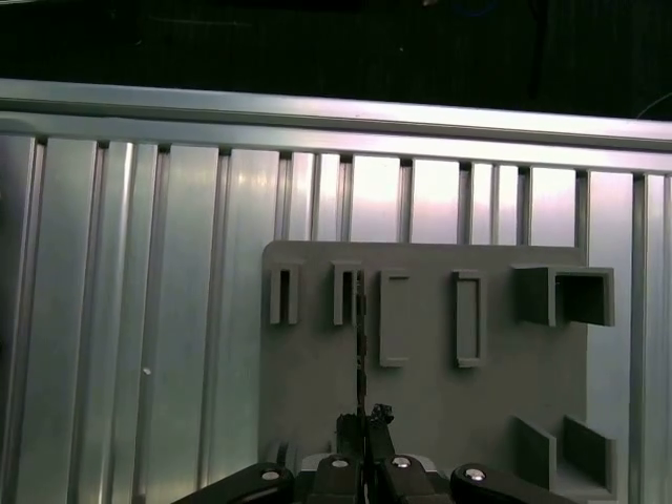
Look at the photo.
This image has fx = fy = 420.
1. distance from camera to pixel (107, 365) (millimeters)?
260 millimeters
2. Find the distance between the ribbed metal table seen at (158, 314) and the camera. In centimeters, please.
26.2 centimeters
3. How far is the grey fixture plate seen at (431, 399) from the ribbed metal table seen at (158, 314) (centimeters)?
18.0 centimeters
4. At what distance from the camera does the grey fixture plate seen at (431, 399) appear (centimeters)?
26.0 centimeters
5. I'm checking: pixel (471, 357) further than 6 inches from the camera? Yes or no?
yes
